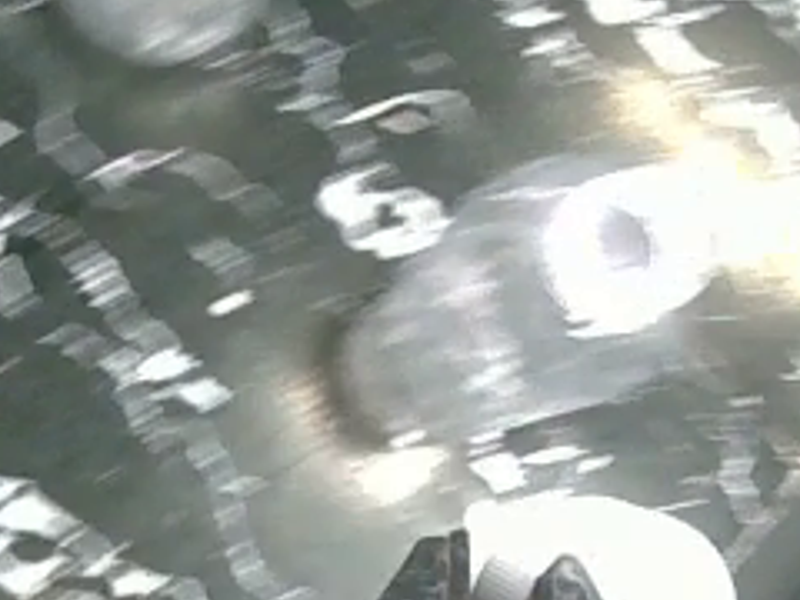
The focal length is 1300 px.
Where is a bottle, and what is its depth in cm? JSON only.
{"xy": [548, 295], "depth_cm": 29.2}
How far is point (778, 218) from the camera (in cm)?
51.0
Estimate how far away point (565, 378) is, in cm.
31.4
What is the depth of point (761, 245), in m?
0.507
